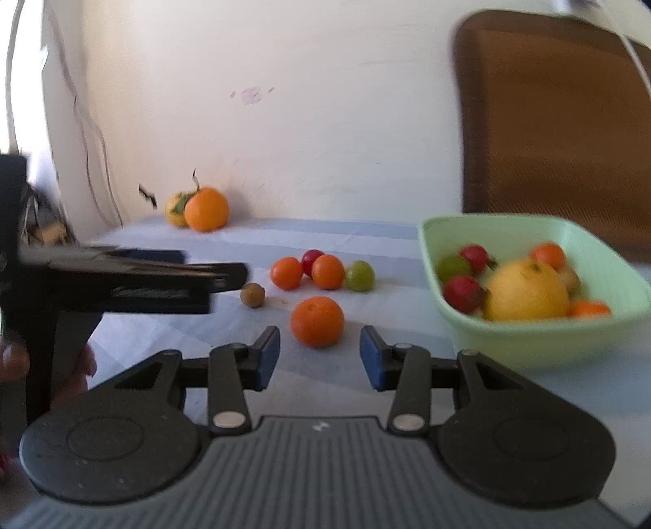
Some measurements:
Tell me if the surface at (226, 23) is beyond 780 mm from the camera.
no
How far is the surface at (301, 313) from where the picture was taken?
approximately 204 mm
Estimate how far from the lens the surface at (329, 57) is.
approximately 359 mm
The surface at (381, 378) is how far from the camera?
approximately 92 mm
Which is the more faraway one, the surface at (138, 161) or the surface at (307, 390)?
the surface at (138, 161)
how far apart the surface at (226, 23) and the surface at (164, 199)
approximately 417 mm
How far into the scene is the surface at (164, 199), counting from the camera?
approximately 631 mm
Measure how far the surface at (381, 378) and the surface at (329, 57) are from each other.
approximately 425 mm
